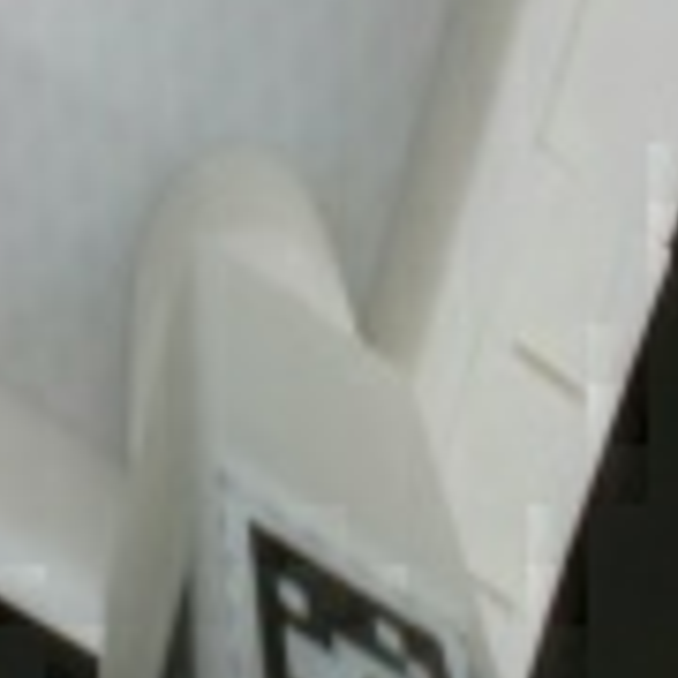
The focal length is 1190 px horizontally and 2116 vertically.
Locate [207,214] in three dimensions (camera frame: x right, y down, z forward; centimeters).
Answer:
(-1.8, -1.0, 16.6)

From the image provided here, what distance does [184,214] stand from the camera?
0.170 meters

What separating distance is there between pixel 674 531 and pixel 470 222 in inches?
2.62

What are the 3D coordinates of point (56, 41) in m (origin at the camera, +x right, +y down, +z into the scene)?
(-0.042, -0.025, 0.174)

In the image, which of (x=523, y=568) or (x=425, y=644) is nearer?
(x=425, y=644)

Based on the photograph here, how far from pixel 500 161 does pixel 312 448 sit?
4.8 centimetres

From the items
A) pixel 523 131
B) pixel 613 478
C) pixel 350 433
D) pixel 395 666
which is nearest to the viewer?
pixel 395 666

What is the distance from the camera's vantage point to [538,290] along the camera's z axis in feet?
0.547

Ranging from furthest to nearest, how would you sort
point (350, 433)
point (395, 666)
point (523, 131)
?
1. point (523, 131)
2. point (350, 433)
3. point (395, 666)

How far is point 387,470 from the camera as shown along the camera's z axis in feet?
0.436

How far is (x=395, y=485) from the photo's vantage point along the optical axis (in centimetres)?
13.1

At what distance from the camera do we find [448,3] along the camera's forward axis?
0.183 metres

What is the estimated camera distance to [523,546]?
0.175 m

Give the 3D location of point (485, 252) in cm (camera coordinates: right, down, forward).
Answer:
(2.0, -0.7, 16.5)

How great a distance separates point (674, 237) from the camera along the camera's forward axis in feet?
0.652

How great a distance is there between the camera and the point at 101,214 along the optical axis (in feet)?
0.592

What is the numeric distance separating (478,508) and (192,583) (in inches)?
2.97

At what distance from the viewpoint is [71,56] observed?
175 mm

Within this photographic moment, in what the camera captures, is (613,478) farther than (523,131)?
Yes

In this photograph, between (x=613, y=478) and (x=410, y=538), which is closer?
(x=410, y=538)

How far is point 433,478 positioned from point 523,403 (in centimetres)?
3.5

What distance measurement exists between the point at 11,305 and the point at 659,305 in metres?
0.105
